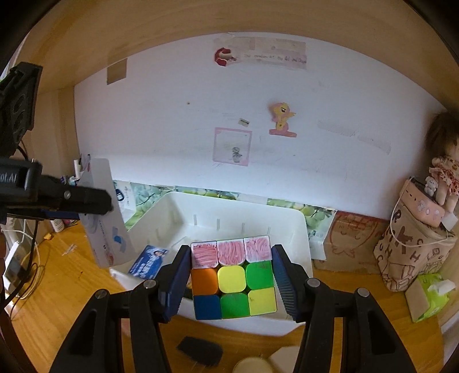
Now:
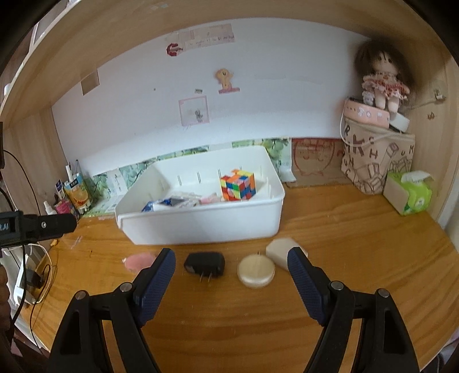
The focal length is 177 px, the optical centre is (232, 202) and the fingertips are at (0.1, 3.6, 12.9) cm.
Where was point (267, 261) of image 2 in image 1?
[266, 368]
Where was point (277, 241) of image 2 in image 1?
[284, 350]
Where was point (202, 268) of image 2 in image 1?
[196, 360]
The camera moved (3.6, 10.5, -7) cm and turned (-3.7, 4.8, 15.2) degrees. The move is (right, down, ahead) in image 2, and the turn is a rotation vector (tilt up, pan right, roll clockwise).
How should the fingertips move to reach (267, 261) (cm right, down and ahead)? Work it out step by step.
Match in image 1: (266, 368)
Lens distortion: too large to triangulate
Estimated depth ≈ 24.0 cm
Right of the camera ≈ 5.0 cm
Down from the camera ≈ 8.3 cm
From the fingertips = (right, down, depth) - fingertips = (5.0, 8.3, 24.0) - (0.1, 3.6, 12.9) = (4.9, 4.7, 11.1) cm
Between the fingers? no
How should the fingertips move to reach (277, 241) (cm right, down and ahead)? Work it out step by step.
Match in image 1: (284, 350)
Lens distortion: too large to triangulate
Estimated depth ≈ 25.7 cm
Right of the camera ≈ 6.9 cm
Down from the camera ≈ 5.8 cm
From the fingertips = (right, down, depth) - fingertips = (6.9, 5.8, 25.7) - (0.1, 3.6, 12.9) = (6.8, 2.2, 12.8) cm
Between the fingers? no
